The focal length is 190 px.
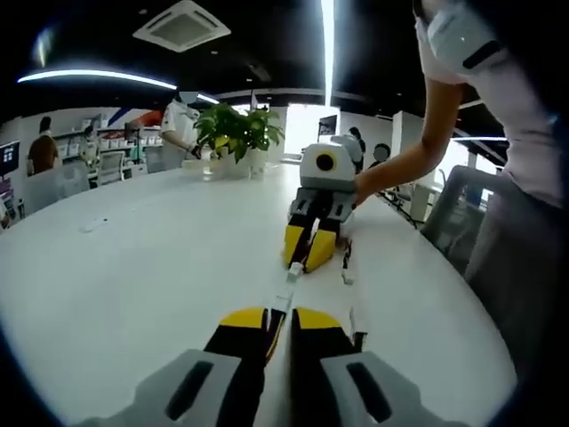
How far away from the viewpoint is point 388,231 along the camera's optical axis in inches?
11.99

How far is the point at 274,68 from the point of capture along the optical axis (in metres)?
3.150

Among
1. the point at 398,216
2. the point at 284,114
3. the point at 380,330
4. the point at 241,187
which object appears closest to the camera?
the point at 380,330

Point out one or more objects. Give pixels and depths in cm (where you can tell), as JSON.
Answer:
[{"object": "white table", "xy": [133, 267], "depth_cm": 14.9}, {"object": "potted plant", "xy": [236, 133], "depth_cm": 63.0}, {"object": "small white connector", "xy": [293, 274], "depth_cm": 16.6}, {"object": "thin cable", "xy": [283, 302]}]

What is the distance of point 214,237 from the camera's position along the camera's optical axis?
239mm

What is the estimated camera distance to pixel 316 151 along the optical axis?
232mm

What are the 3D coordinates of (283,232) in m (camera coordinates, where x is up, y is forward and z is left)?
(-0.017, 0.272, 0.001)

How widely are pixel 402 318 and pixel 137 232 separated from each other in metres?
0.342

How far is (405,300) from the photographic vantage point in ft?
0.456

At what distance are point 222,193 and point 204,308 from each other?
0.391m

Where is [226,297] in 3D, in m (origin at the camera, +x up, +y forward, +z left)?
(-0.062, 0.139, 0.047)

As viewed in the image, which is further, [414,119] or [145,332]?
[414,119]

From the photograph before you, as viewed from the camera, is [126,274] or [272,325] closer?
[272,325]

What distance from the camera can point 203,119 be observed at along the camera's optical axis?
63.4 cm

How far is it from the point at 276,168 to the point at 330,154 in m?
1.028

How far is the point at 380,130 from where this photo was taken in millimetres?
4486

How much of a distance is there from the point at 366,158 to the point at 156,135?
20.289ft

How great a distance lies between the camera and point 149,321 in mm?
97
